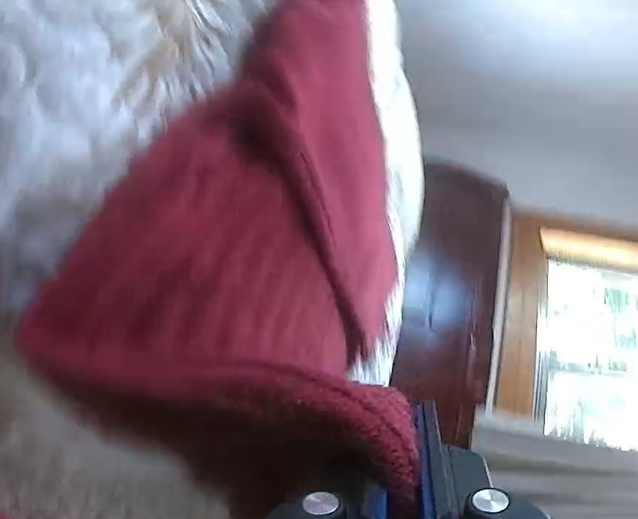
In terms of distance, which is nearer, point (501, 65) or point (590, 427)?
point (590, 427)

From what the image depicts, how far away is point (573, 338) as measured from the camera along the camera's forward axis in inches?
66.02

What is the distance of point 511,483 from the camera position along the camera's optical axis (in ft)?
3.818

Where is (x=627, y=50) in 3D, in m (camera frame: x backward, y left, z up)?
(-1.495, -1.306, 0.983)

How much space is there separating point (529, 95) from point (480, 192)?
60.2 cm

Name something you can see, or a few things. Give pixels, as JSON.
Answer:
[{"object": "red knit garment", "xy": [227, 255]}]

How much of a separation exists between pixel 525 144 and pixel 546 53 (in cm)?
59.4

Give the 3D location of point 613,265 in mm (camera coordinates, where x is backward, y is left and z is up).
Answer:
(-1799, -1380, -7)

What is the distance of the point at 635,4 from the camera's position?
1297mm

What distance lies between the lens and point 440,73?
6.702ft

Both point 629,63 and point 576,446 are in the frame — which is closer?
point 576,446

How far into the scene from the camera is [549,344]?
1.677m

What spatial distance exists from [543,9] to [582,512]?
1.961 m

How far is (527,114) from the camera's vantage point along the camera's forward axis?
205.3 centimetres

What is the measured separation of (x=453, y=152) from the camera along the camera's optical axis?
2189 millimetres

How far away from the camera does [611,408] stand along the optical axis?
4.859 feet

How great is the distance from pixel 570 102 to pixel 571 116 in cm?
9.5
